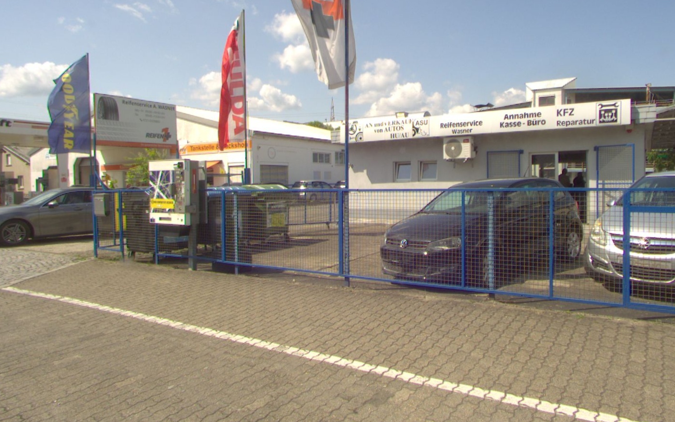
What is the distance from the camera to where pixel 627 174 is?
12285mm

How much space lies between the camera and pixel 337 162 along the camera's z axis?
126 ft

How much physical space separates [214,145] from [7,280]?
83.1 feet

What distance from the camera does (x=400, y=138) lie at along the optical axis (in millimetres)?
15328

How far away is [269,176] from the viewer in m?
31.7

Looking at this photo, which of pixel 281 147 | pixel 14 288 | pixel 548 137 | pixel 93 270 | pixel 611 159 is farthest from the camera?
pixel 281 147

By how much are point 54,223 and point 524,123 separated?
42.6ft

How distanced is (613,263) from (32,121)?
3030 centimetres

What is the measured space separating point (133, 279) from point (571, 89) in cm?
7572

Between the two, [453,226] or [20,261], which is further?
[20,261]

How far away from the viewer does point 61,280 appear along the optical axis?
7613 mm

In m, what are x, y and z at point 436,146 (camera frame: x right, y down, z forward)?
(3.29, -2.04, 15.38)

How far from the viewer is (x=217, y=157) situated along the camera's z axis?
32152 mm

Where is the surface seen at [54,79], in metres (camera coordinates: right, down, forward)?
(-10.17, -4.56, 17.38)

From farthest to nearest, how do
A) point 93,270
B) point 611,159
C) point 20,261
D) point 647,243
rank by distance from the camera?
1. point 611,159
2. point 20,261
3. point 93,270
4. point 647,243

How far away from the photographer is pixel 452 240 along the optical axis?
585 centimetres

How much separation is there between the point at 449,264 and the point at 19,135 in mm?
30530

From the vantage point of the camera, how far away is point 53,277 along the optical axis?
25.5ft

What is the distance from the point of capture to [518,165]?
13878mm

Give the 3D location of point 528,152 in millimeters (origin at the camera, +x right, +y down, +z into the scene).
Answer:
(5726, -1684, 13717)

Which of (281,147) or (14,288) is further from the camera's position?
(281,147)

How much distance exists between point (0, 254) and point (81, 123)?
28.1 feet

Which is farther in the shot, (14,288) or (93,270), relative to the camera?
(93,270)
